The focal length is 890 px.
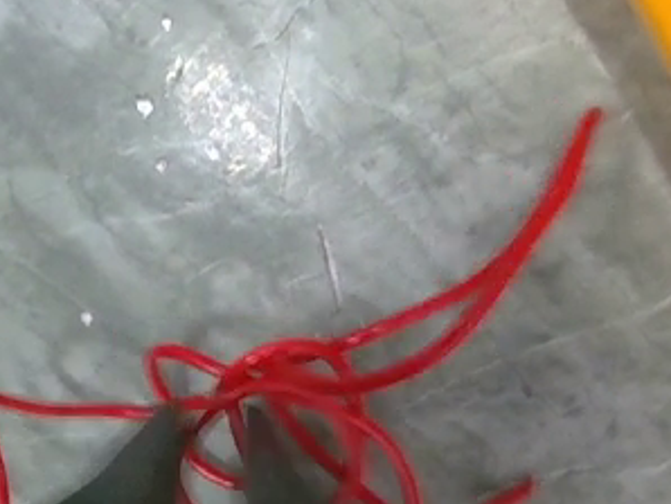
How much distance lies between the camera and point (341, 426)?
0.559 feet

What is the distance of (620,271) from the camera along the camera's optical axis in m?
0.159

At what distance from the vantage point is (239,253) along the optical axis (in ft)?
0.553

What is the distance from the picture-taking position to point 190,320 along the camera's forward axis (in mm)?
173

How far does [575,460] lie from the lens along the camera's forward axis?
0.545 feet

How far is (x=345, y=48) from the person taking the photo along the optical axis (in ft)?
0.519

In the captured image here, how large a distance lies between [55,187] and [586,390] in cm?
10.8

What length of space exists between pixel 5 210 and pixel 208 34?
55 mm

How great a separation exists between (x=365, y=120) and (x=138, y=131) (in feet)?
0.141

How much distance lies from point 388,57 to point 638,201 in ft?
0.160

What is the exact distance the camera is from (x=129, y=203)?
6.69 inches

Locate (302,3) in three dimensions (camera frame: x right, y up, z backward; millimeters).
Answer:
(-6, 43, -158)

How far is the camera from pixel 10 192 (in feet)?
0.569

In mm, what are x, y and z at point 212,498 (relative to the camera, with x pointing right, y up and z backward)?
(-26, -51, -180)

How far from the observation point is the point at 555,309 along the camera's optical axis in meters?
0.161

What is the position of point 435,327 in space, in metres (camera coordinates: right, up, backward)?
(0.018, -0.014, -0.165)

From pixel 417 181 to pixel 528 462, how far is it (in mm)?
57

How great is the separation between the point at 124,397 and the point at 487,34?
98 mm
